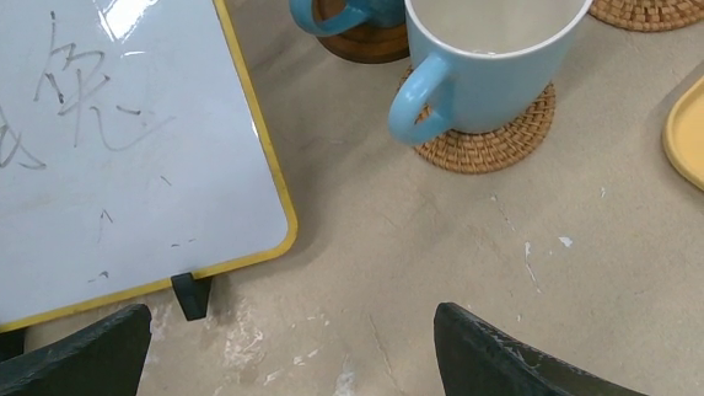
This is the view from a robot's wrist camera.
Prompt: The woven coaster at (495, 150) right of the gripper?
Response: Yes.

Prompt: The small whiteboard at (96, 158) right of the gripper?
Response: No.

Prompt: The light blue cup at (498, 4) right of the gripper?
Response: Yes.

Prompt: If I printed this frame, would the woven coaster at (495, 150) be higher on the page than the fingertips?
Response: Yes.

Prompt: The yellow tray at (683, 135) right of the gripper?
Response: Yes.

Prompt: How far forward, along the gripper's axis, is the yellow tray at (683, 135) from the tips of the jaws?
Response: 146 mm.

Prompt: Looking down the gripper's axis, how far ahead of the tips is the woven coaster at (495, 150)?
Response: 159 mm.

